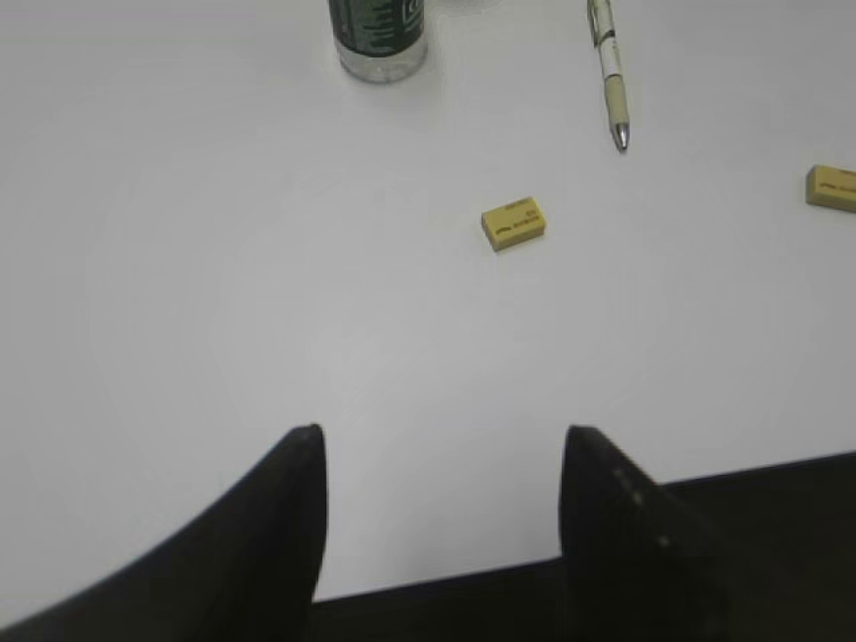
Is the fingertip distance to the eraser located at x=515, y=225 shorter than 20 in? yep
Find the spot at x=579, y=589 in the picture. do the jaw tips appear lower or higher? higher
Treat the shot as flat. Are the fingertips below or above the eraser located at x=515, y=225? below
